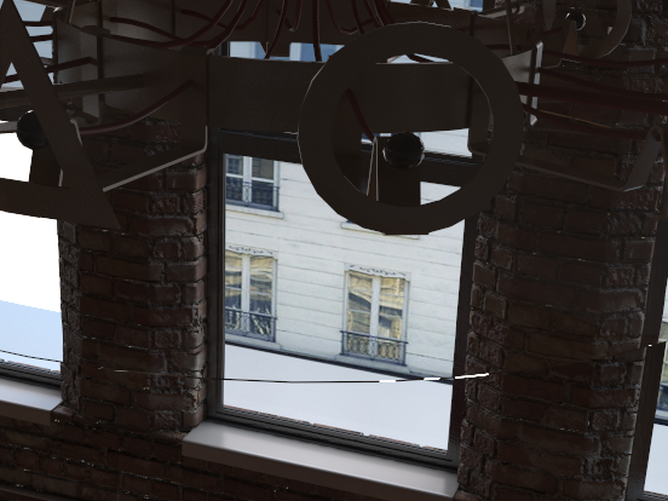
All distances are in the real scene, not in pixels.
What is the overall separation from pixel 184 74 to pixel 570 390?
9.33 feet

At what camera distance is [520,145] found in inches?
19.0

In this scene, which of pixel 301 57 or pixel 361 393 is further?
pixel 361 393

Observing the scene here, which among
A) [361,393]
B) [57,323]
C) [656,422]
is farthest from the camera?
[361,393]

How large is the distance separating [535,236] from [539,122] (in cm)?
6

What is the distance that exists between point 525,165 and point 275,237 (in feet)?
0.39

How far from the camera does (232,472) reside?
12.1ft

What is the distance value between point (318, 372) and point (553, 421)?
2.79m

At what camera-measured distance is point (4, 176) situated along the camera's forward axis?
495 mm

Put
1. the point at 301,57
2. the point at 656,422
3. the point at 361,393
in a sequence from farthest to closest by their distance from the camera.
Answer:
the point at 361,393 > the point at 656,422 > the point at 301,57

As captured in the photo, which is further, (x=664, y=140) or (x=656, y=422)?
(x=656, y=422)

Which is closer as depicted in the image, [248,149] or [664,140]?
[248,149]

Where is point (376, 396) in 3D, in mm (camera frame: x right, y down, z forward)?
(145, 487, 3585)

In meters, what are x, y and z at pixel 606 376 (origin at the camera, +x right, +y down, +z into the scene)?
(0.80, 0.37, 3.12)

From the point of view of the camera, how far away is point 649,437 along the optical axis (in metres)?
3.28

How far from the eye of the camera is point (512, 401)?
3.22 metres

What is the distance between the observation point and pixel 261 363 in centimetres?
52

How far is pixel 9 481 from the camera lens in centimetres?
404

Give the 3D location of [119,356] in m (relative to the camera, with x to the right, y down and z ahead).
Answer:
(-0.10, 0.05, 0.53)

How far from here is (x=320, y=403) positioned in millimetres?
3672

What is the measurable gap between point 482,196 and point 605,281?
3.7 inches

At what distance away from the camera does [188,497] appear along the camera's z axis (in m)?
3.77

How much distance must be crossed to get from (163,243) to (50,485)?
12.2 feet
